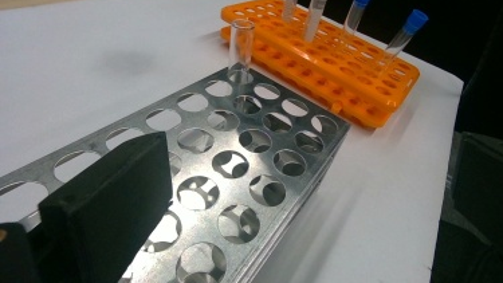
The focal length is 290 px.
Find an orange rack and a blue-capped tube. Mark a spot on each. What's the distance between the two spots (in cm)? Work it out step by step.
Orange rack: at (329, 66), depth: about 31.7 cm
Blue-capped tube: at (417, 18), depth: about 27.1 cm
Gap across the image: about 8.4 cm
Depth gap = 31.7 - 27.1 = 4.6 cm
Distance = sqrt(gap across the image^2 + depth gap^2) = sqrt(8.4^2 + 4.6^2) = 9.6 cm
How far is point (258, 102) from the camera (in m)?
0.194
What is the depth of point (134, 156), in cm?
6.9
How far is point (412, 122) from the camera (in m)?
0.365
